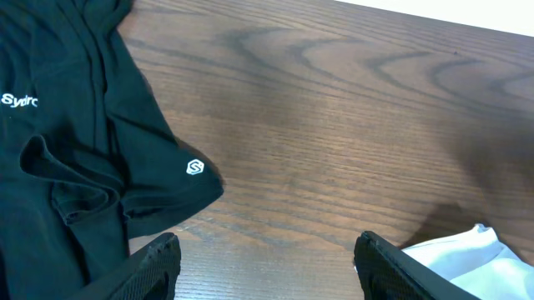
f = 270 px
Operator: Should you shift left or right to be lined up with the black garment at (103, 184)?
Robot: Left.
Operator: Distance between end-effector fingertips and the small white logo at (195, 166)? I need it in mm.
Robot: 212 mm.
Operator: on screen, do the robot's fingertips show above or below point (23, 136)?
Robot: Below.
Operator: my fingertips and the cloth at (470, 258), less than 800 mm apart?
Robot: Yes.
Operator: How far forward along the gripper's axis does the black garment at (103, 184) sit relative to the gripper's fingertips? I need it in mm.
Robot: 143 mm.
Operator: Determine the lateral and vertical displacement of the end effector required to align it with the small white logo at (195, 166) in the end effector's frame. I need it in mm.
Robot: 79 mm left; 72 mm down.
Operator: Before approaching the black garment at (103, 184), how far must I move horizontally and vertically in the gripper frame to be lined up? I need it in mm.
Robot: 157 mm left; 69 mm down.
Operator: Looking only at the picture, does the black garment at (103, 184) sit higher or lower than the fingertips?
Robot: Higher.
